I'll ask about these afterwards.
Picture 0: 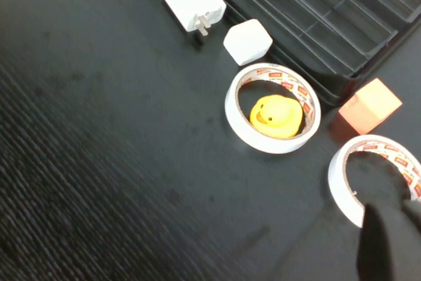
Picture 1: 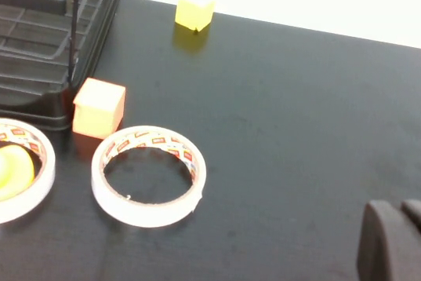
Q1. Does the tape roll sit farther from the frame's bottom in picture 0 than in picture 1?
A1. yes

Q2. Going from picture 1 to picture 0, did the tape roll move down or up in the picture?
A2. up

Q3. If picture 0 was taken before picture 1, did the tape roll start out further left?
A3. no

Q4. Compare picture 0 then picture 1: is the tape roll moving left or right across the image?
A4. left

